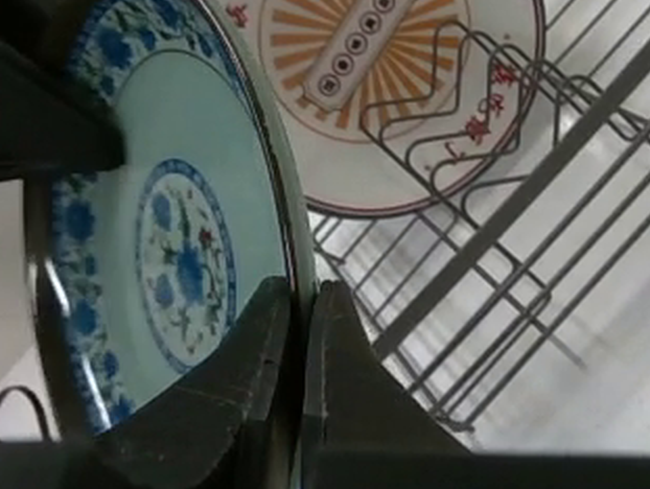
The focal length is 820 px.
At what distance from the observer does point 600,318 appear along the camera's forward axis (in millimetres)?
386

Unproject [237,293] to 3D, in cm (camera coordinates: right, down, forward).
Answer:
(-1.8, 1.0, 17.4)

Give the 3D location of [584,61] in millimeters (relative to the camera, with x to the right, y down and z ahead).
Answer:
(156, -110, 484)

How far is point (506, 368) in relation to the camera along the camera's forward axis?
40.9 cm

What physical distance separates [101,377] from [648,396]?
235 mm

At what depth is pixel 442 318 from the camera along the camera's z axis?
45.9cm

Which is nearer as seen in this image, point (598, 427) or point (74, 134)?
point (74, 134)

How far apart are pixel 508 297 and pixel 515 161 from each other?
102mm

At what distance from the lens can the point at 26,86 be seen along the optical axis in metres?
0.213

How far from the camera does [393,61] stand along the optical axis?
1.527ft

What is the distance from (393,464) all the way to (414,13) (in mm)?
450

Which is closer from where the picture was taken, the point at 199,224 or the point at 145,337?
the point at 199,224

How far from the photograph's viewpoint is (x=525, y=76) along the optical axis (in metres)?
0.464

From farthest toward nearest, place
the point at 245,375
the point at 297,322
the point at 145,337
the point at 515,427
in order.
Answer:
the point at 515,427
the point at 145,337
the point at 297,322
the point at 245,375

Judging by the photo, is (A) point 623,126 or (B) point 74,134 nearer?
(B) point 74,134

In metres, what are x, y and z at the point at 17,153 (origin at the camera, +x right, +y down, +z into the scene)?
(-0.084, -0.025, 0.225)

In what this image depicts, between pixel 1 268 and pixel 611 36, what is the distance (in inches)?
22.69

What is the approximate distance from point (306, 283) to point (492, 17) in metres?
0.368

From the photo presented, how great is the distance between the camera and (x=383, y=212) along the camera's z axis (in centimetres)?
47.8

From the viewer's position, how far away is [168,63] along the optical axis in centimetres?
18.8

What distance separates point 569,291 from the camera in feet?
1.335

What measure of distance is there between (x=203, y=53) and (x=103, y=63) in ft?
0.170

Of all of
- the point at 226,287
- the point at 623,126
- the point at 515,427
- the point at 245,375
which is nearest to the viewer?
the point at 245,375
